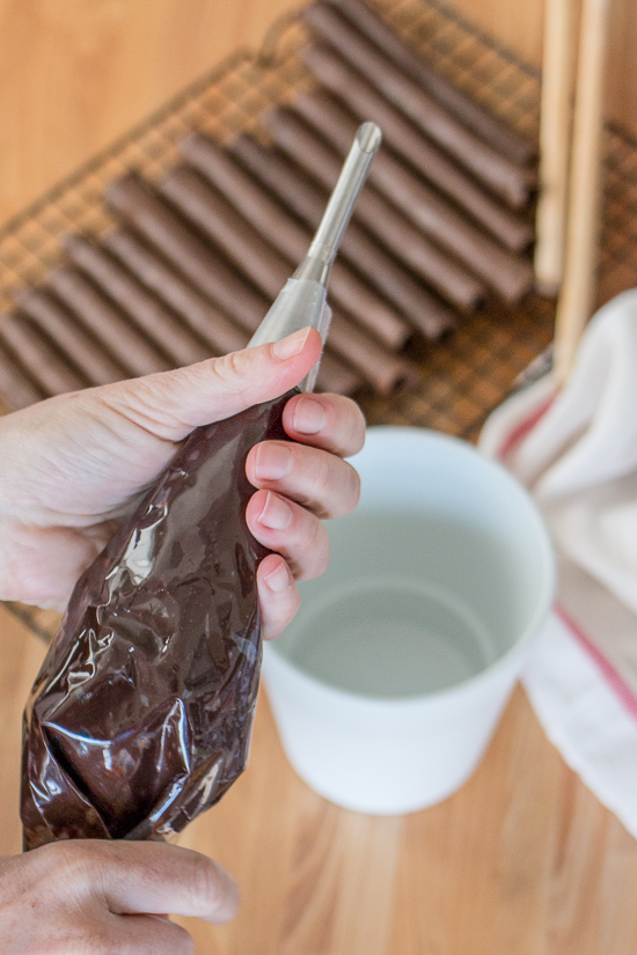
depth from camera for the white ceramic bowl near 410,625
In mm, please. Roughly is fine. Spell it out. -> Five hundred thirty-six millimetres
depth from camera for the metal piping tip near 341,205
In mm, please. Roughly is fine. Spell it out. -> Three hundred seventy-nine millimetres
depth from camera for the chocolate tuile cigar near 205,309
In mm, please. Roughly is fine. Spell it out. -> Six hundred ten millimetres
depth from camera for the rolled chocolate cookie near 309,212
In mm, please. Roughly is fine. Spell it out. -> Six hundred thirty-one millimetres
